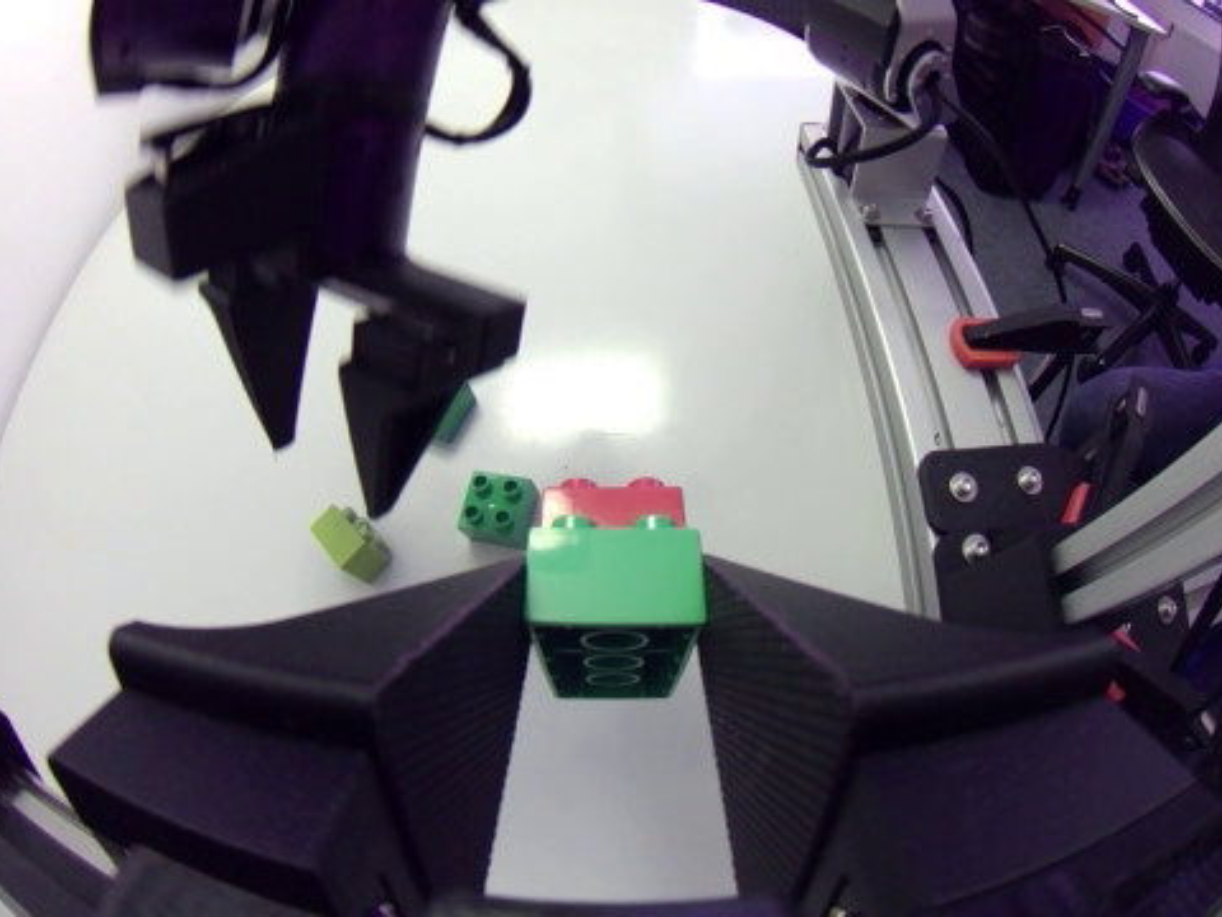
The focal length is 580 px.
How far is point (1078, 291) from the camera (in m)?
1.15
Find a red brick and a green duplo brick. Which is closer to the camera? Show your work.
Red brick: pixel (617, 500), depth: about 13.2 cm
Green duplo brick: pixel (617, 574), depth: about 10.4 cm
Comparison: 10.4 < 13.2
Closer: green duplo brick
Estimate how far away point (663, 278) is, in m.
0.36
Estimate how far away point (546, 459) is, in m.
0.30
